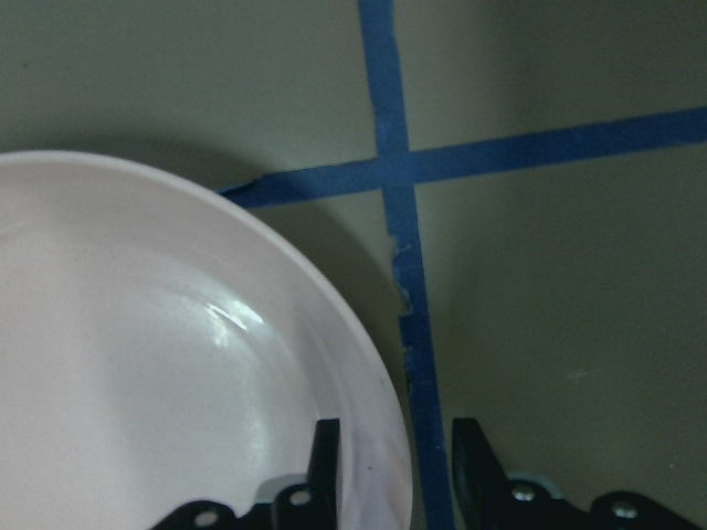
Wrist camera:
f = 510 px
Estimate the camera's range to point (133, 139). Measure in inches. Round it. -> 6 in
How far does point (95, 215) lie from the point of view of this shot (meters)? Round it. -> 0.16 m
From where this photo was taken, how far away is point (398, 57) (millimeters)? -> 150 mm
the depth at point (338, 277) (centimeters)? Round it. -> 17 cm
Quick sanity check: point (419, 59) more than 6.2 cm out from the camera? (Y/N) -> Y
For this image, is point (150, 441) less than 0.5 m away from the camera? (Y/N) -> Y
